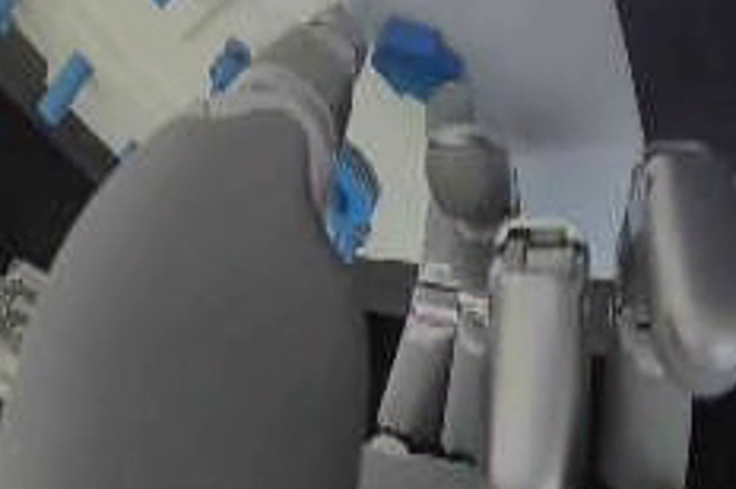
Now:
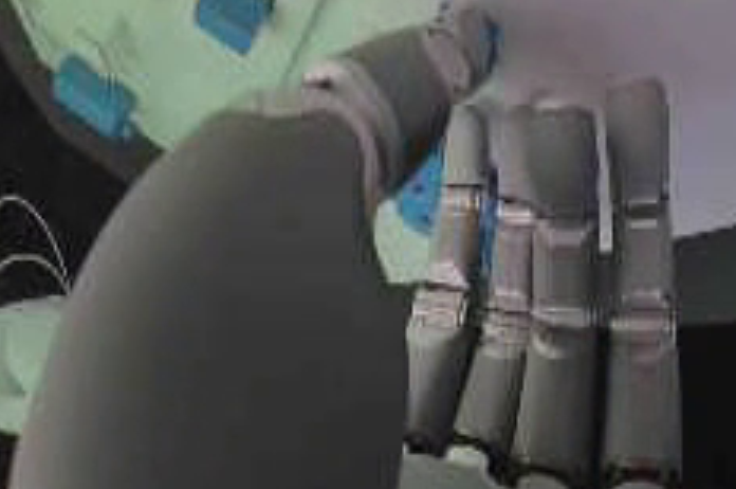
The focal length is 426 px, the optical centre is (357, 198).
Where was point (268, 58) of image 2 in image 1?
[179, 12]
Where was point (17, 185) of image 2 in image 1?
out of view
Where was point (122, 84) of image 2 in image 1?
out of view
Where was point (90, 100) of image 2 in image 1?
out of view
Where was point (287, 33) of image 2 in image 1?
out of view
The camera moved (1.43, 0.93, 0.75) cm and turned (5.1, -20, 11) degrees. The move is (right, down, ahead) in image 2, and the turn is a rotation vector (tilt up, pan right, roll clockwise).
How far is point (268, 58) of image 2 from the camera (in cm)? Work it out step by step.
Same point in image 1: (179, 12)
Lens distortion: too large to triangulate
Estimated depth ~ 17.3 cm
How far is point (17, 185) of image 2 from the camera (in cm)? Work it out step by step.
Same point in image 1: out of view, so can't triangulate
Estimated depth ~ 52.5 cm
